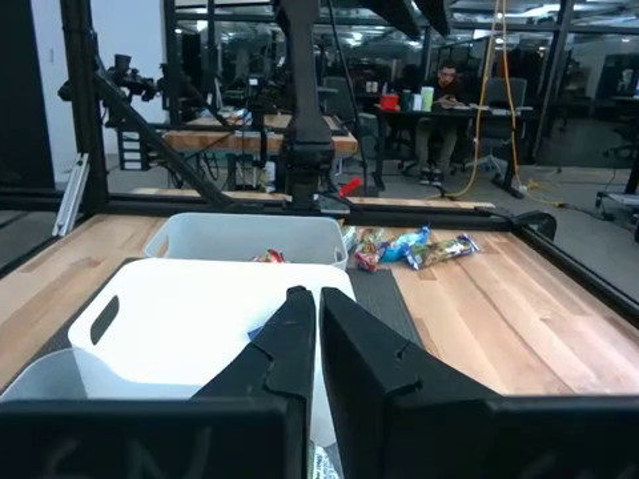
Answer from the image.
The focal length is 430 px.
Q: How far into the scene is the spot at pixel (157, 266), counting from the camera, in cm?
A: About 37.4 cm.
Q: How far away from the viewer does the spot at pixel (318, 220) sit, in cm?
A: 51.8 cm.
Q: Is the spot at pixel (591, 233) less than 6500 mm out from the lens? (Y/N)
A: Y
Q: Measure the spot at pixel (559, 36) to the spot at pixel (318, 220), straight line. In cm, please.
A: Estimated: 480.1 cm.
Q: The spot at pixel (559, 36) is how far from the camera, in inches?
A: Maybe 168.7 in.
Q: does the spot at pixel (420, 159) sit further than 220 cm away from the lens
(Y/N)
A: Y
